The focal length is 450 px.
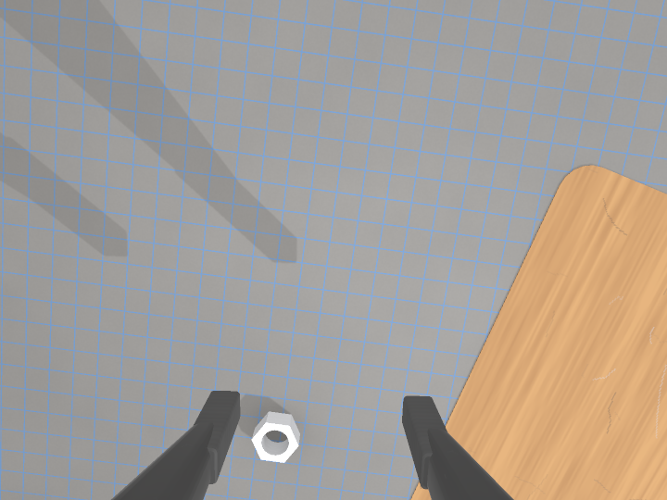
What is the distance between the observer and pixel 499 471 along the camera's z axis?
186 millimetres

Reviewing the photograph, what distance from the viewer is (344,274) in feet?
0.565

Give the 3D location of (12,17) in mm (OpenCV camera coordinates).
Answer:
(-112, -81, 156)

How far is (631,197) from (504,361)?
7.8 cm

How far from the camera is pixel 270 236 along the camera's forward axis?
0.170 m

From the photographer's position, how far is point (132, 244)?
170mm

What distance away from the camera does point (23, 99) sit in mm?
161

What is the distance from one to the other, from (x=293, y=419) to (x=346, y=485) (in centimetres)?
3.7

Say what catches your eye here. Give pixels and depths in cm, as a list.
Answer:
- nut [273,447]: 18.0 cm

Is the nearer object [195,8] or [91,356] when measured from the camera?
[195,8]

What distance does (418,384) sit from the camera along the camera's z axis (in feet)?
0.591

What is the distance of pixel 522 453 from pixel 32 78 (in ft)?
0.773

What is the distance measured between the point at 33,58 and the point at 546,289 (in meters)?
0.205

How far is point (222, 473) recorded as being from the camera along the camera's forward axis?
0.612 ft

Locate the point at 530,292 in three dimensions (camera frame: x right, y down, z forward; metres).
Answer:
(0.076, 0.016, 0.173)

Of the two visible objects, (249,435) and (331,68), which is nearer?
(331,68)

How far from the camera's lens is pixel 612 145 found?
164 millimetres
